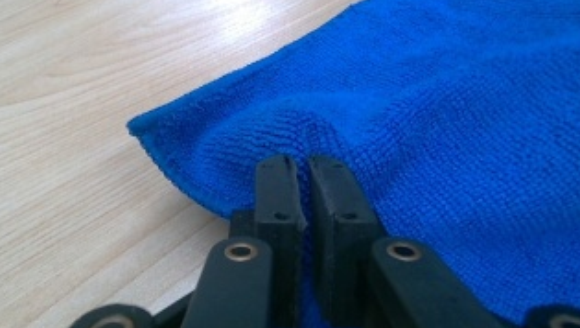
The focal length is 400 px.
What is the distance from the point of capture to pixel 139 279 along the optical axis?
0.129m

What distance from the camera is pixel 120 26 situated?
0.653ft

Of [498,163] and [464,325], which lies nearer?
[464,325]

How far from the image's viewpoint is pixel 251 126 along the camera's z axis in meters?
0.126

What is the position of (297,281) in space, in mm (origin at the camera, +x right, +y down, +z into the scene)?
(1, 23, 79)

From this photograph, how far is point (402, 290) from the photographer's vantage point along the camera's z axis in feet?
0.204

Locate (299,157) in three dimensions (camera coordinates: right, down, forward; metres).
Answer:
(0.002, -0.002, 0.116)

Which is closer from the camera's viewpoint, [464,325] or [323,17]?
[464,325]

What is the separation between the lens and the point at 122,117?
6.56 inches

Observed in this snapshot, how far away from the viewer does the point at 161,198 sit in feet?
0.478

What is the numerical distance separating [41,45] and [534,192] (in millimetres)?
217

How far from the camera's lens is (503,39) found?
0.577ft

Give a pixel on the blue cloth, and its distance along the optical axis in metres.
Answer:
[459,111], 0.133 metres

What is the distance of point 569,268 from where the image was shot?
4.34 inches

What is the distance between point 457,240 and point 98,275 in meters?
0.112

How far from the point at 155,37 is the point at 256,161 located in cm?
11.4

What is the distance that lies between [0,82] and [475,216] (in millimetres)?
204
